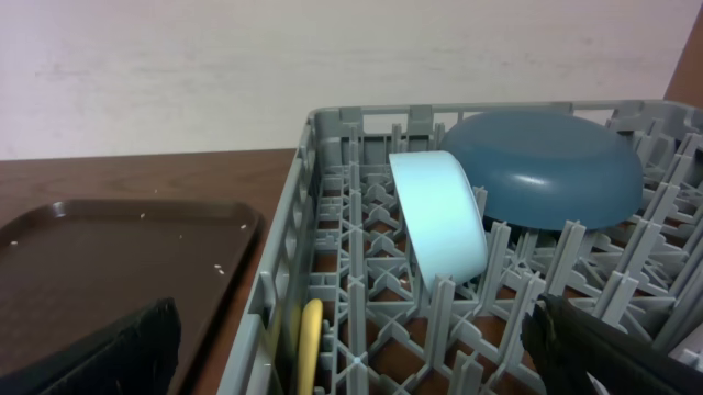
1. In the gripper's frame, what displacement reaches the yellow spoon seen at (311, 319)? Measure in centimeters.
It's 3 centimeters to the left, 12 centimeters down and 13 centimeters forward.
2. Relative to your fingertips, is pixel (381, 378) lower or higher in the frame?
In the frame, pixel (381, 378) appears lower than the fingertips.
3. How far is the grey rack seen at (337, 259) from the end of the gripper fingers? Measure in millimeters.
It measures 267 millimeters.
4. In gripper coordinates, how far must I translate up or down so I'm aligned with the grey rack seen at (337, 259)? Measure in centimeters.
The up/down offset of the grey rack seen at (337, 259) from the tool axis, in the tool frame, is 14 centimeters down.
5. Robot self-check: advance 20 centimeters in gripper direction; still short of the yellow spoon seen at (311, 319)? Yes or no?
no
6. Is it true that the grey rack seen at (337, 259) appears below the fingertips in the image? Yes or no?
No.
